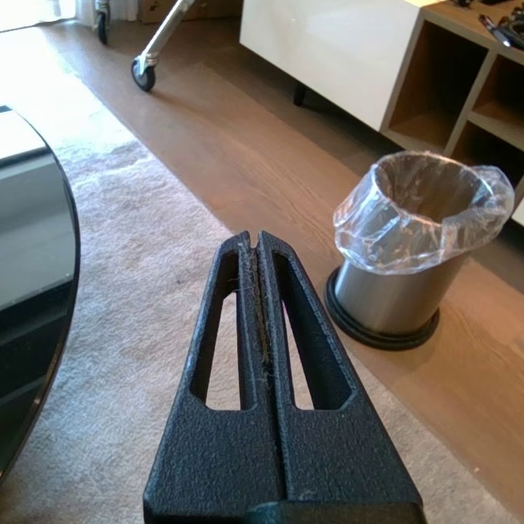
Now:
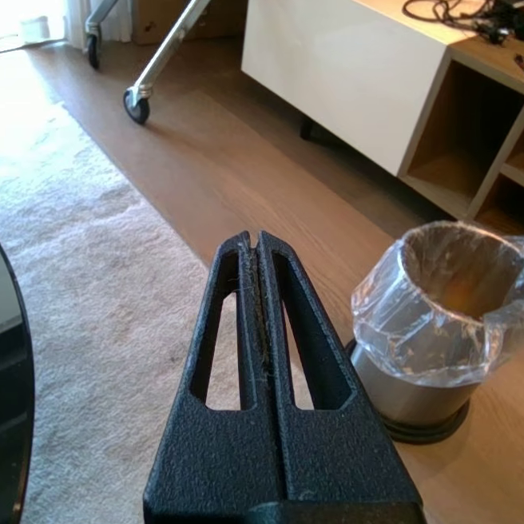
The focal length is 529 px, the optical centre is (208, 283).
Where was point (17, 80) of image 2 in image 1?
[33, 52]
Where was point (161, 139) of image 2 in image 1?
[166, 104]
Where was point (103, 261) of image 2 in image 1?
[115, 204]
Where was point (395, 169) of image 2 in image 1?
[378, 125]
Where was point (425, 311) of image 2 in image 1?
[393, 215]
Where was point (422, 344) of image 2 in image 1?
[391, 242]
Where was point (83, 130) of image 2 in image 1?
[95, 96]
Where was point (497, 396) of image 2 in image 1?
[464, 314]
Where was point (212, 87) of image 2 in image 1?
[212, 61]
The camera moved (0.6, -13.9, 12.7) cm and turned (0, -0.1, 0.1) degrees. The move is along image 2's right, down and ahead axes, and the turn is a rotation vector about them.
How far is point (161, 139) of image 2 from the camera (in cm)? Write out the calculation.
Same point in image 1: (166, 104)
Lens distortion: small
Without the rotation = (166, 104) rotated by (0, 0.1, -0.1) degrees = (167, 104)
Disparity in y = 104 − 139 = -35 px
Pixels from centre = 104 − 283 = -179 px
Depth = (focal length × move down − pixels from centre × move ahead) ÷ disparity = (529 × (-13.9) − (-179) × 12.7) ÷ (-35) = (-7353.1 − (-2273.3)) ÷ (-35) = -5079.8 ÷ (-35) = 145.1 cm
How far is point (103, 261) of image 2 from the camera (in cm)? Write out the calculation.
Same point in image 1: (115, 204)
Lens distortion: small
Without the rotation = (115, 204) rotated by (0, 0.1, -0.1) degrees = (116, 204)
Disparity in y = 204 − 261 = -57 px
Pixels from centre = 204 − 283 = -79 px
Depth = (focal length × move down − pixels from centre × move ahead) ÷ disparity = (529 × (-13.9) − (-79) × 12.7) ÷ (-57) = (-7353.1 − (-1003.3)) ÷ (-57) = -6349.8 ÷ (-57) = 111.4 cm
